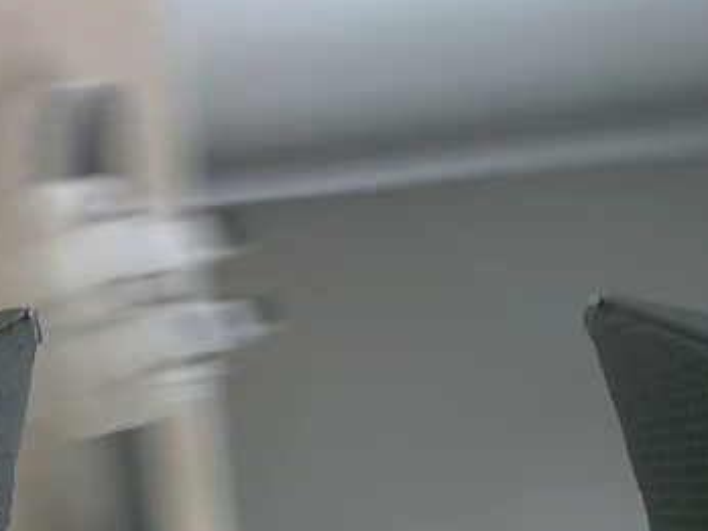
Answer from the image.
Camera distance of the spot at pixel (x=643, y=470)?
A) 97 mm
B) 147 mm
A

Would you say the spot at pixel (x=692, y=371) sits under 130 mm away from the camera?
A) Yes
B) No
A

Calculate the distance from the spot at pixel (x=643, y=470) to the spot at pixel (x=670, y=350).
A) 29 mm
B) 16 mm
B

